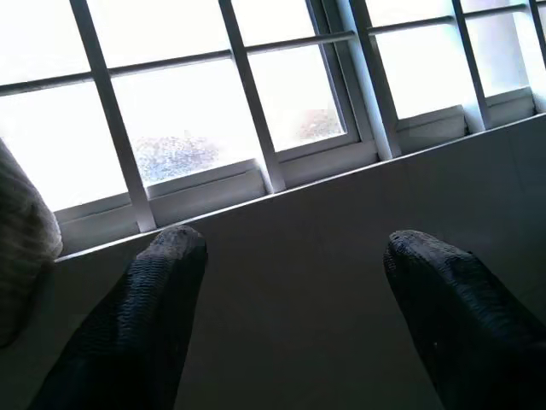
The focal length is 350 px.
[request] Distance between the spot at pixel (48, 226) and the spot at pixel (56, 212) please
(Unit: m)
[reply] 0.072 m.
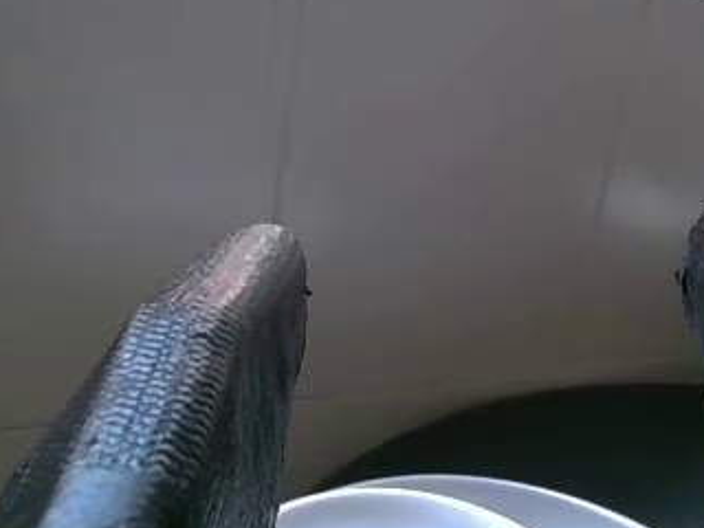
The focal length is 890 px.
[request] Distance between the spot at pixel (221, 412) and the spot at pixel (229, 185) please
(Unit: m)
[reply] 0.346 m.
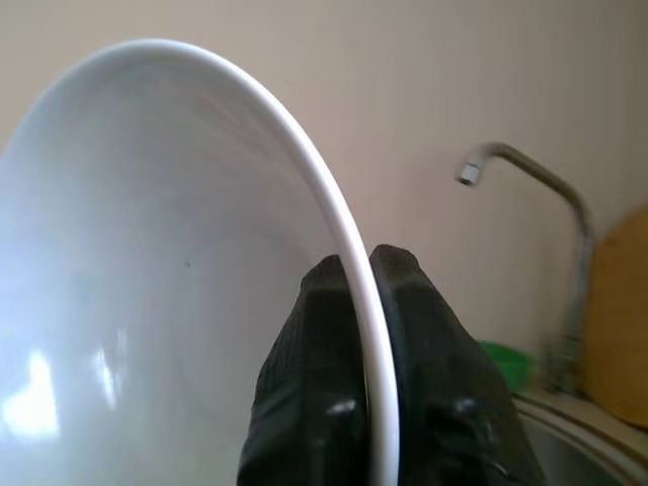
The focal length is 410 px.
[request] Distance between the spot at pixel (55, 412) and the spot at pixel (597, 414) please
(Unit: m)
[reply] 0.609 m.
